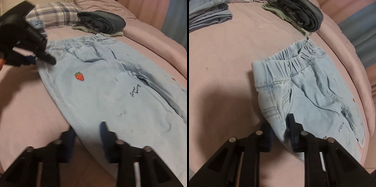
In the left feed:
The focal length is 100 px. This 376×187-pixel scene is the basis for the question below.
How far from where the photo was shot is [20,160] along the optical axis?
4.2 cm

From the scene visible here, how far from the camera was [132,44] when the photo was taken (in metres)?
0.361

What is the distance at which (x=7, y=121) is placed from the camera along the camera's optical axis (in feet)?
0.324

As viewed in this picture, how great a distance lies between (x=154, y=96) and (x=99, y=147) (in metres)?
0.128

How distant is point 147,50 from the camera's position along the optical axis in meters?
0.355

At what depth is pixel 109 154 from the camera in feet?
0.214

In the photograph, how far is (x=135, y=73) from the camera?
0.186m

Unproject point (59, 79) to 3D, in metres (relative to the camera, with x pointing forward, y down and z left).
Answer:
(0.153, -0.024, 0.056)

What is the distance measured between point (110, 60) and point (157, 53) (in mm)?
360

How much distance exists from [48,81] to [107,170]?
15.9 centimetres

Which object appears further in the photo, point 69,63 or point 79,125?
point 69,63

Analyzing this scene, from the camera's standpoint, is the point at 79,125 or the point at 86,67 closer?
the point at 79,125

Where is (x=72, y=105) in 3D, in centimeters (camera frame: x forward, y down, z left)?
(12.9, 1.7, 2.8)

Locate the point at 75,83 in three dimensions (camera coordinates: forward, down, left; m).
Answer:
(0.150, -0.016, 0.029)

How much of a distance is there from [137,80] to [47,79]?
16.6cm

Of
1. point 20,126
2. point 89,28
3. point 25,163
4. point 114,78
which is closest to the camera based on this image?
point 25,163

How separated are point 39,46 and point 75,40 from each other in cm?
14.3

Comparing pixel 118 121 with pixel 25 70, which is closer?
pixel 118 121

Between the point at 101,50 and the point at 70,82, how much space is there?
120 millimetres

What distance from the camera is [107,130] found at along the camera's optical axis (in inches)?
3.77

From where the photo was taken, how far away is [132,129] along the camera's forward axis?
115mm

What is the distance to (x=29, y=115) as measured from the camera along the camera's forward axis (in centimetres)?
11.4

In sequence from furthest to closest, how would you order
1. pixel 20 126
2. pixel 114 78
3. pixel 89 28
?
1. pixel 89 28
2. pixel 114 78
3. pixel 20 126
